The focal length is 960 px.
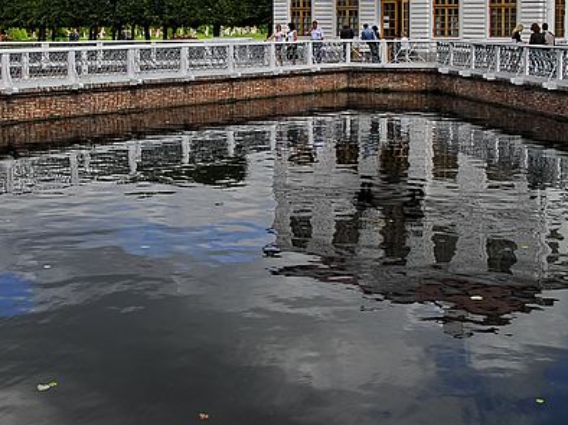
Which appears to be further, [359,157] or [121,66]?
[121,66]

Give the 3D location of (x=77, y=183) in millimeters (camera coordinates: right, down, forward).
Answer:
(-3697, -518, 16937)

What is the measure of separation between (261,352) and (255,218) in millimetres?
5883

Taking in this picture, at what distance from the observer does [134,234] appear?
1273 centimetres

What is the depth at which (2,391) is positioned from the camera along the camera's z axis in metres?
7.21

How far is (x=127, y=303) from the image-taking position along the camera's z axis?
9.49 meters

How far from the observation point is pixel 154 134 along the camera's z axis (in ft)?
81.4

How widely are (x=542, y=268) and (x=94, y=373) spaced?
557 cm

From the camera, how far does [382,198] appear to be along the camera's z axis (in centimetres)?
1532

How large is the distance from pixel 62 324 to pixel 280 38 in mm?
33805

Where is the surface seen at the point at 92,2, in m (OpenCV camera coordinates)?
(-12.41, -13.67, 60.90)

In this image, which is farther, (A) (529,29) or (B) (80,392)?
(A) (529,29)

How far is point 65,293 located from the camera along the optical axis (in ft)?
32.3

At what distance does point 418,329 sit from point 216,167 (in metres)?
10.7

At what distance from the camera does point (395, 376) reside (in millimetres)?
7518

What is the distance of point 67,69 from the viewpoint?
2835 centimetres

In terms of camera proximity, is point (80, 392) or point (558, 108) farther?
point (558, 108)

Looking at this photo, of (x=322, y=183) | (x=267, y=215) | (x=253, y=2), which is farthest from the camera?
(x=253, y=2)

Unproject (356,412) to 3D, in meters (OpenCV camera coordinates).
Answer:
(0.50, 1.40, 6.85)

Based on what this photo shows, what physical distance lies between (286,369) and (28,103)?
2110cm

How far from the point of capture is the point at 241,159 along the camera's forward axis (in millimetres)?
20168

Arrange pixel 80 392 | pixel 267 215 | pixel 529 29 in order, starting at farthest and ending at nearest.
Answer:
pixel 529 29 > pixel 267 215 > pixel 80 392

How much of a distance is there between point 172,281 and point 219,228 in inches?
113
